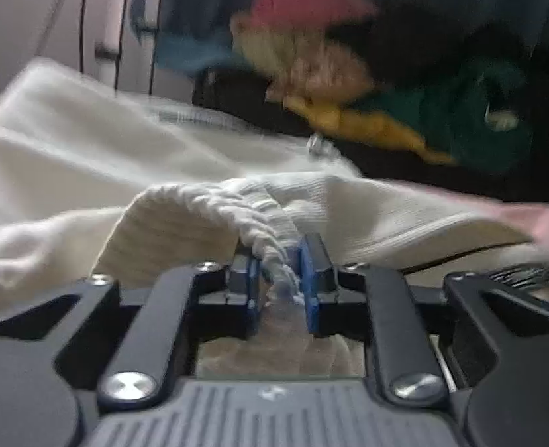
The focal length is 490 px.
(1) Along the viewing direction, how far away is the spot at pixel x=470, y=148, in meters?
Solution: The camera is 0.879 meters from the spot at pixel x=470, y=148.
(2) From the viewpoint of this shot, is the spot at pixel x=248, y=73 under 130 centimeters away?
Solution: Yes.
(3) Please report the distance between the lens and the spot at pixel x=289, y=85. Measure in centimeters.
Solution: I'd estimate 90.8 centimeters.
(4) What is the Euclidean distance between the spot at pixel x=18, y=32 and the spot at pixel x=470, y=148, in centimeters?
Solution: About 127.5 centimeters.
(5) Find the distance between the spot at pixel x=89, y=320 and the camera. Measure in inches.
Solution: Somewhere near 3.0 inches.
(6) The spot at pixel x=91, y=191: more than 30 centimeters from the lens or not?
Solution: No.
